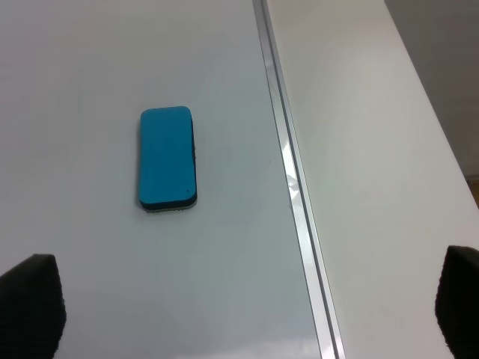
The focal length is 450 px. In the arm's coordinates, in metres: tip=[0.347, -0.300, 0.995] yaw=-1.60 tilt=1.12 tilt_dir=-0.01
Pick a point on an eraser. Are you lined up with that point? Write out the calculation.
Eraser: pixel (166, 157)
Where the gripper would land if it went straight down: below the image
Gap right in the image ≈ -0.071 m
Gap up in the image ≈ 0.243 m
Image right, in the arm's axes = (cos(yaw), sin(yaw)) = (cos(-1.60), sin(-1.60)) = (-0.029, -1.000)
Image up, in the arm's axes = (-sin(yaw), cos(yaw)) = (1.000, -0.029)
Move = gap right × image right + gap up × image up = -0.071 × (-0.029, -1.000) + 0.243 × (1.000, -0.029) = (0.245, 0.064) m
New position = tip + move = (0.347, -0.300) + (0.245, 0.064) = (0.592, -0.236) m
Distance to move = √(0.245² + 0.064²) = 0.253 m
Lined up (within 0.02 m)? 0.253 ≥ 0.02, so no
